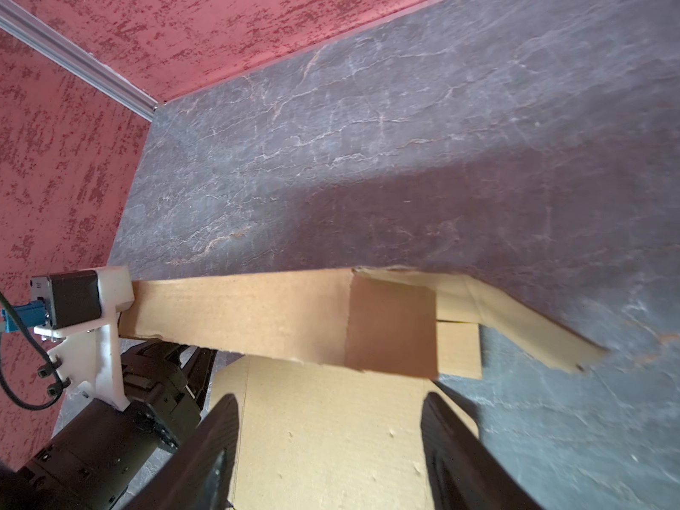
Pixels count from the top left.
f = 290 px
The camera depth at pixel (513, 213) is 22.9 cm.
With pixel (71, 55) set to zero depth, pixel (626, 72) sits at -28.7 cm.
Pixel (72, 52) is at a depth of 50.1 cm.
